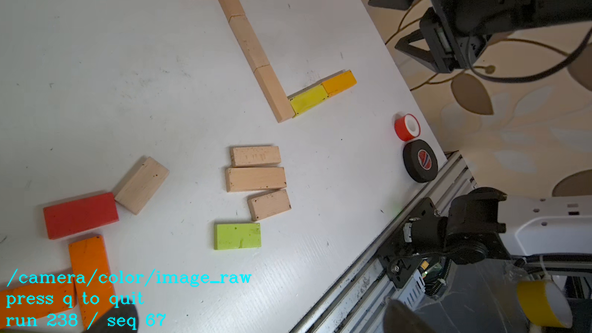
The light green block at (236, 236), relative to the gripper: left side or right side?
left
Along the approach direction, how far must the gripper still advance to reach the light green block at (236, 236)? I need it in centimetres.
18.3 cm
